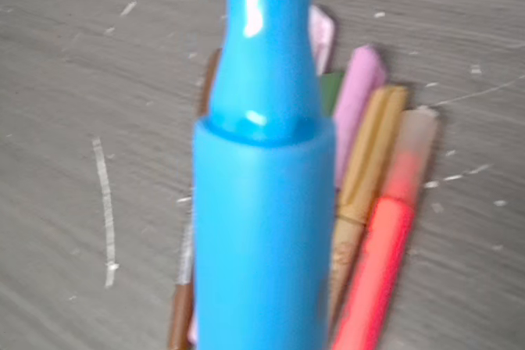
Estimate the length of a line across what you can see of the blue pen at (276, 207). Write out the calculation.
True span ≈ 1.3 cm
Opposite edges: (195, 207), (333, 207)
Span in pixels = 333 - 195 = 138 px
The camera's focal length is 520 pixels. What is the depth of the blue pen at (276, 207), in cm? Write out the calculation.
Depth = focal length * true span / span in pixels = 520 * 1.3 / 138 = 4.9 cm
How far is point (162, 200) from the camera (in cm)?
27.4
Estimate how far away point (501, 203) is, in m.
0.20
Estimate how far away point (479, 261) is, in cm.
20.3
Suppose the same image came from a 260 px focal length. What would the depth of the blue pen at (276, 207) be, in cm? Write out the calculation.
Depth = focal length * true span / span in pixels = 260 * 1.3 / 138 = 2.4 cm
